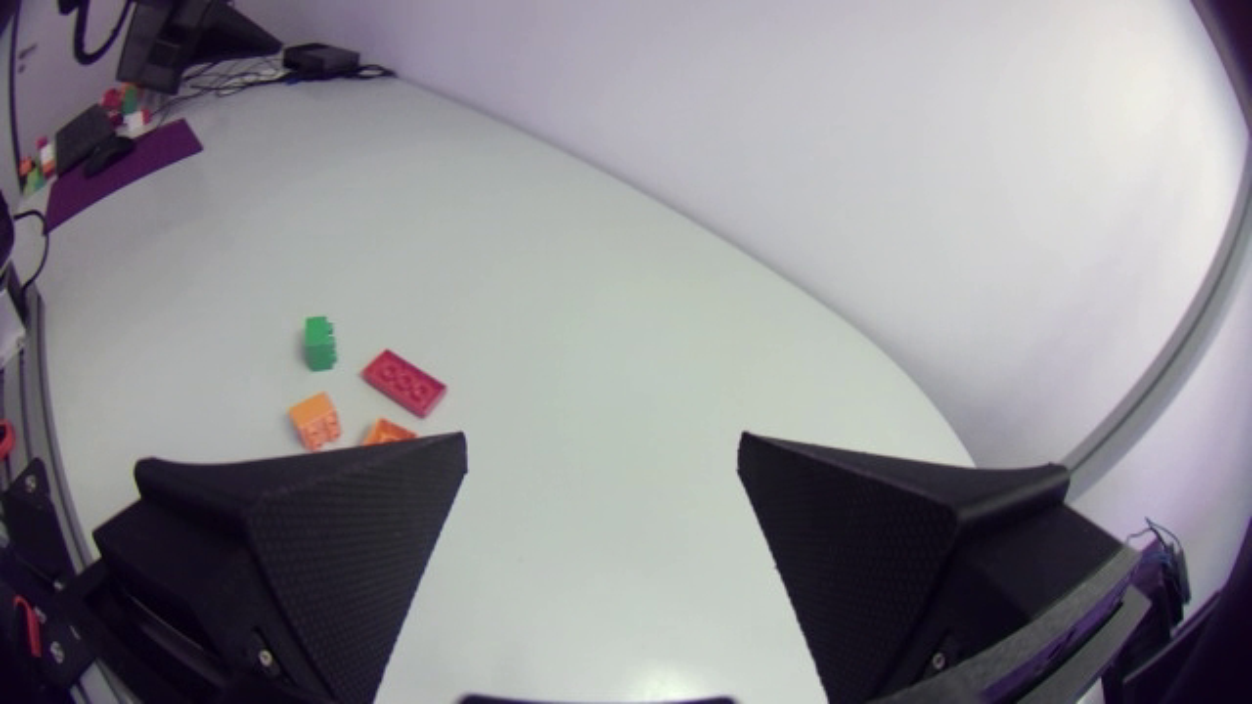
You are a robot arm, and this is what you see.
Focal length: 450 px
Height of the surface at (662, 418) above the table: 0.0 in
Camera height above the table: 11.5 in
